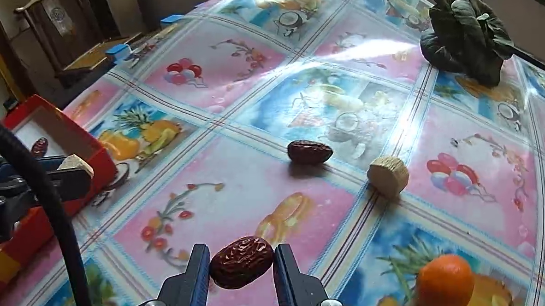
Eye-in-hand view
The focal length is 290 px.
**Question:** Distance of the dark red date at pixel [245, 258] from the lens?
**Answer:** About 112 millimeters

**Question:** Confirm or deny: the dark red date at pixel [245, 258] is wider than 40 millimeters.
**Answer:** No

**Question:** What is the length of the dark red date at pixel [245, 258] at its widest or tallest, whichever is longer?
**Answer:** About 28 millimeters

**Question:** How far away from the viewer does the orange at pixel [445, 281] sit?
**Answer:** About 104 millimeters

